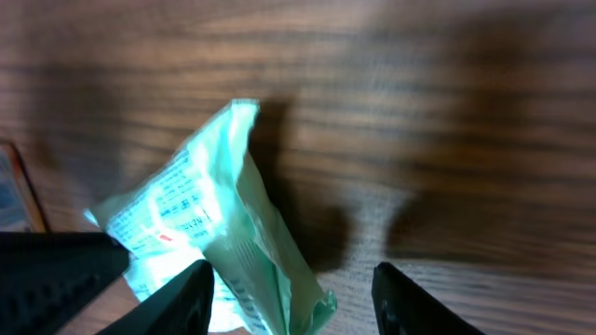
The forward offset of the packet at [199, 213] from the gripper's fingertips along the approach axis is 13 millimetres.
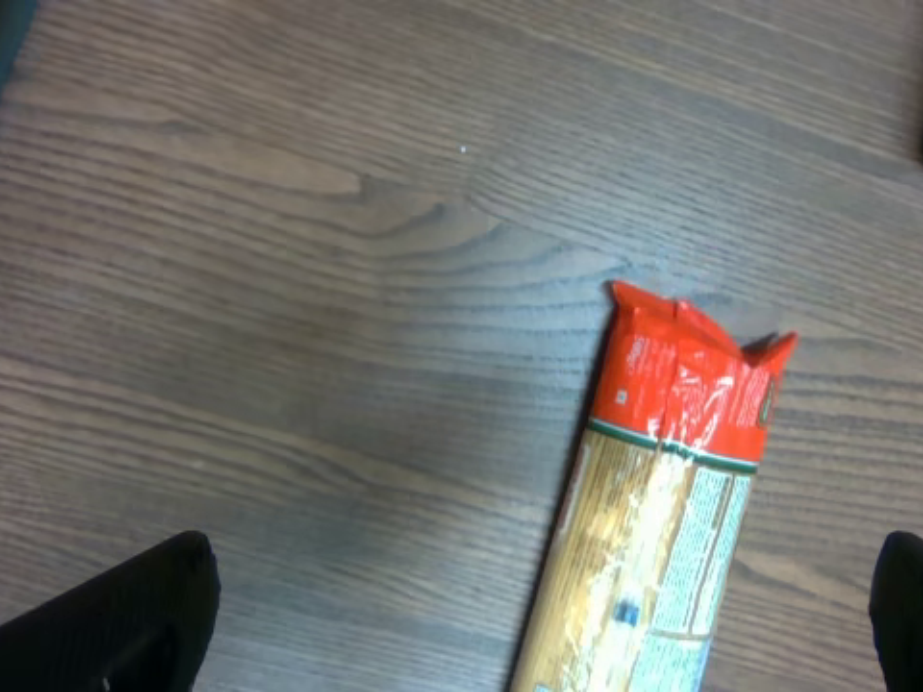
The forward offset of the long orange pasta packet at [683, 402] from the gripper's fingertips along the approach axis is 165 millimetres.
